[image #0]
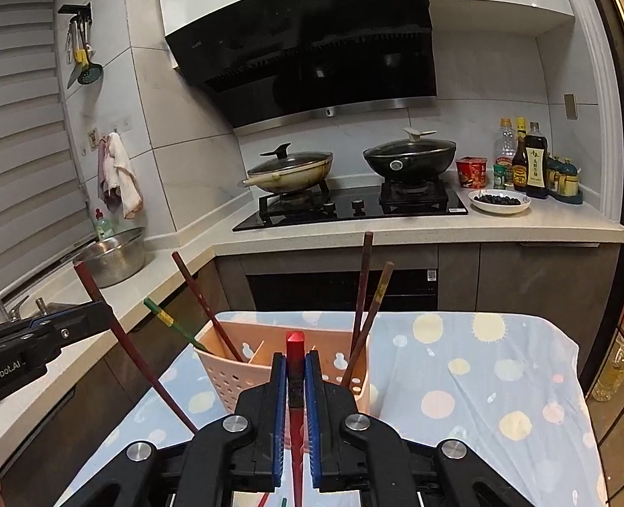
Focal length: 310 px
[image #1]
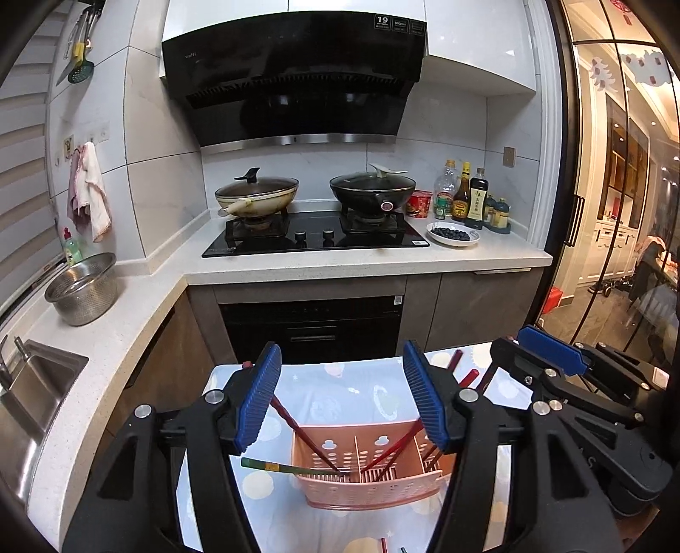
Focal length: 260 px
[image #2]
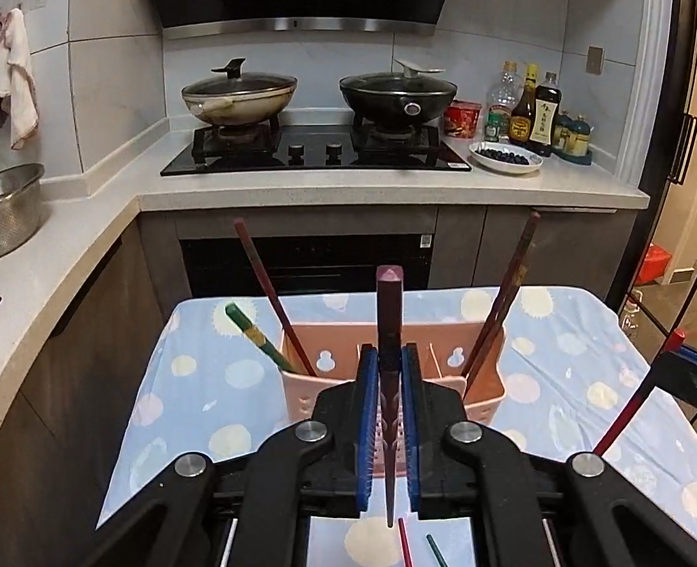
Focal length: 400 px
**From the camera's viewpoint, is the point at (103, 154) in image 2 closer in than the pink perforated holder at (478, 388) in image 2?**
no

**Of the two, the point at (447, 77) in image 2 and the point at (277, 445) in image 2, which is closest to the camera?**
point at (277, 445) in image 2

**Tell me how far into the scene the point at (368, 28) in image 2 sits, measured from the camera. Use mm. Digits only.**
1065

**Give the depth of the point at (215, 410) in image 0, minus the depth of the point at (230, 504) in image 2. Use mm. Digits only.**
332

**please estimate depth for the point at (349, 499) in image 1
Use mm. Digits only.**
214

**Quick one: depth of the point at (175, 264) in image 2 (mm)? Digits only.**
888

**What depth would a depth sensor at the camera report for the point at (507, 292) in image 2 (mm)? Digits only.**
314

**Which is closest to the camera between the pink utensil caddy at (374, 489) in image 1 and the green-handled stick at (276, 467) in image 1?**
green-handled stick

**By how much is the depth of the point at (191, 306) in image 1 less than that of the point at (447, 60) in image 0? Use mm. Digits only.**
285

